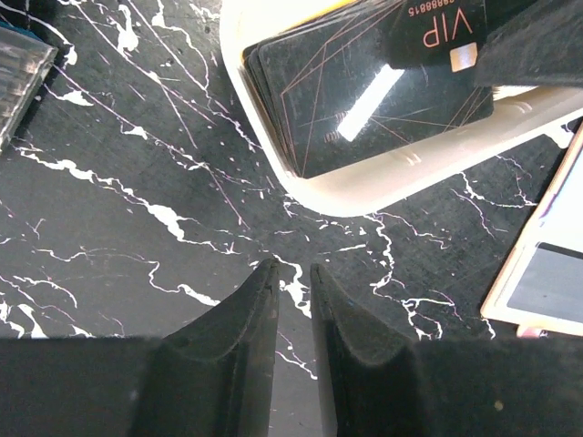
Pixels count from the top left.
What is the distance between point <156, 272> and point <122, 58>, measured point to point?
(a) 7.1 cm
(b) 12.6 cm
(b)
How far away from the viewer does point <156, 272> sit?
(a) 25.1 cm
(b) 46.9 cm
(a)
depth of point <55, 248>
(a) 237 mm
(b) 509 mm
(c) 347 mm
(a)
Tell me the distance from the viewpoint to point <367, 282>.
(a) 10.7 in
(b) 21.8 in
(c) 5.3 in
(a)
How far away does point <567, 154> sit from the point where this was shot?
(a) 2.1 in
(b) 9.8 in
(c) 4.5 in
(b)
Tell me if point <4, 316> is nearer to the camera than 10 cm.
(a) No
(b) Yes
(a)
